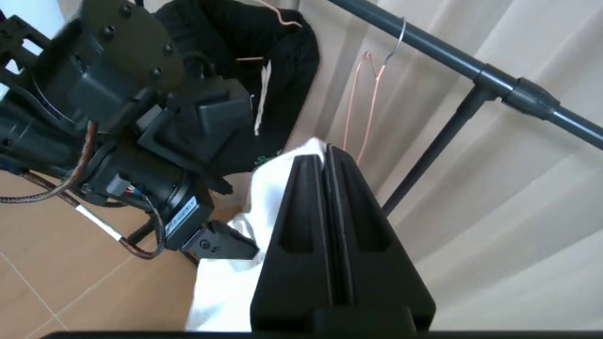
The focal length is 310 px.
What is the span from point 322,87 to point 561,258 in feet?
2.302

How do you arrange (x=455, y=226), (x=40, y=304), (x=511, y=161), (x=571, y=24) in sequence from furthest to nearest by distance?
(x=40, y=304), (x=455, y=226), (x=511, y=161), (x=571, y=24)

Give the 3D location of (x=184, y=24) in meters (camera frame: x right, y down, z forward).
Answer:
(-0.206, -0.255, 0.542)

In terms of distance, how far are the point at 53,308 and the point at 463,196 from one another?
1418mm

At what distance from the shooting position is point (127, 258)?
4.142ft

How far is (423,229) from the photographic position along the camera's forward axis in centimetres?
91.1

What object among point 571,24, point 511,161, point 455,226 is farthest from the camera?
point 455,226

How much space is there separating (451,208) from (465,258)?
195mm

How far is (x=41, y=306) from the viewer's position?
1.091m

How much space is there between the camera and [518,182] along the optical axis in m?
0.650

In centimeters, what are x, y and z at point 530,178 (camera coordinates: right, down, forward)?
(47.2, 2.1, 62.2)

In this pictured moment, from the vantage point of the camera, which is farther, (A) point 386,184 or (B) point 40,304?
(B) point 40,304

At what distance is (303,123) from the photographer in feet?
3.193

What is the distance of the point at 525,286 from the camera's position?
786 millimetres

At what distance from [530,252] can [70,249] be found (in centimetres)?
158.3

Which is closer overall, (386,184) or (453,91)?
(453,91)

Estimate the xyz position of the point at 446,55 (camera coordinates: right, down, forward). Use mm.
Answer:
(176, -137, 368)

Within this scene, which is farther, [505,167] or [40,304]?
[40,304]

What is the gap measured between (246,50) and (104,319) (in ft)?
3.658

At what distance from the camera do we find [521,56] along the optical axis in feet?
1.812

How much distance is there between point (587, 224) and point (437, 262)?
403 millimetres

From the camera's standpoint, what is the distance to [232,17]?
23.72 inches

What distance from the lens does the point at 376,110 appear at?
0.809 metres
